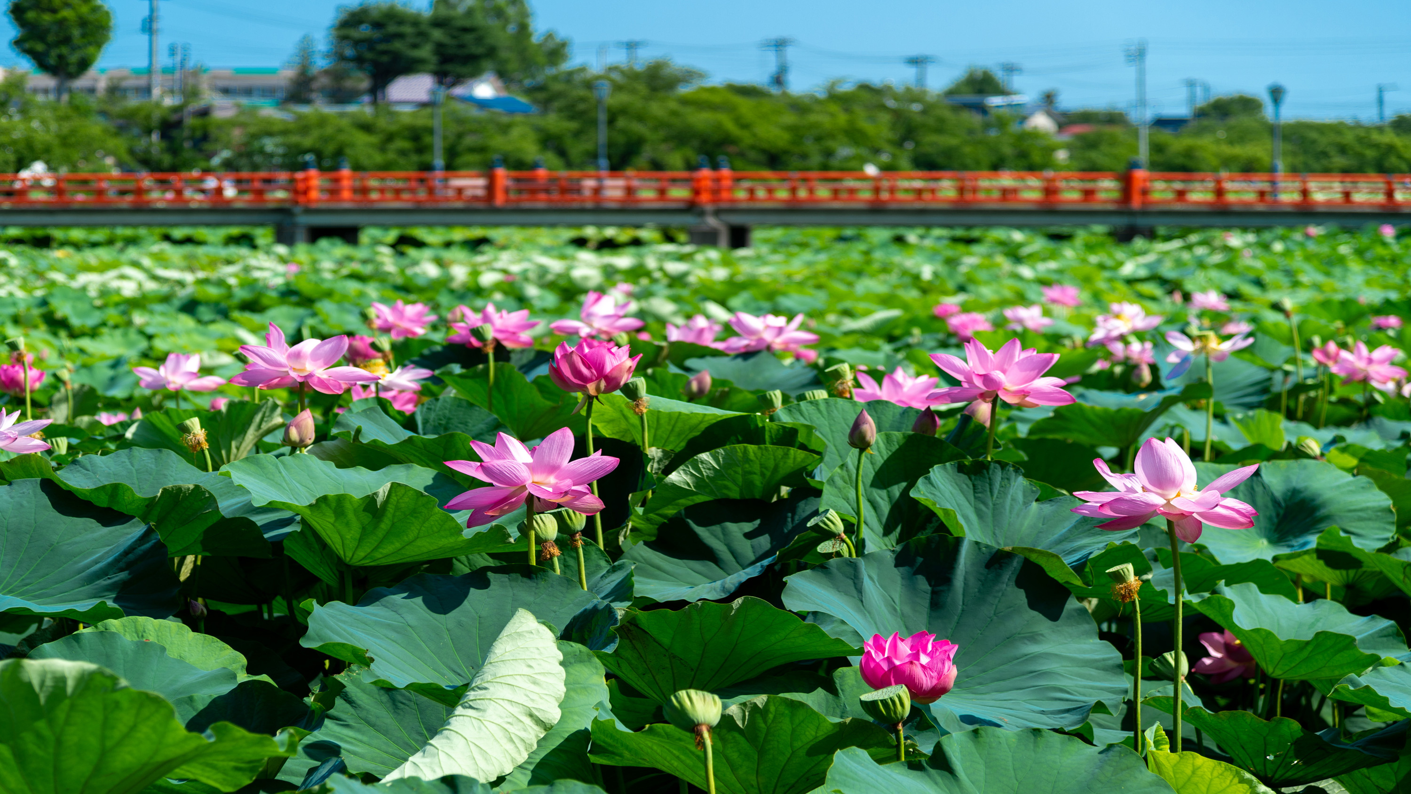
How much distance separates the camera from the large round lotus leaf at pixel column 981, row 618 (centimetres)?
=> 196.7 centimetres
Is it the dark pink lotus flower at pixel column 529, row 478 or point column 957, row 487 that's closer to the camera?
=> The dark pink lotus flower at pixel column 529, row 478
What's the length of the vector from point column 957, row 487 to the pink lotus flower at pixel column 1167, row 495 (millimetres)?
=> 380 millimetres
